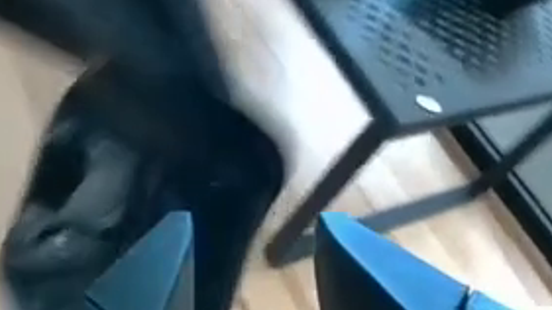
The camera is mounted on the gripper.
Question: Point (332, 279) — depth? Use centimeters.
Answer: 9.7 cm

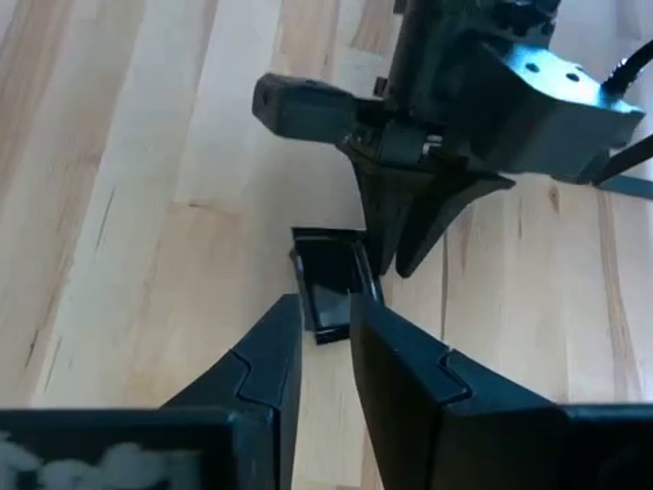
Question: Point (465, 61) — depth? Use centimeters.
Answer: 19.5 cm

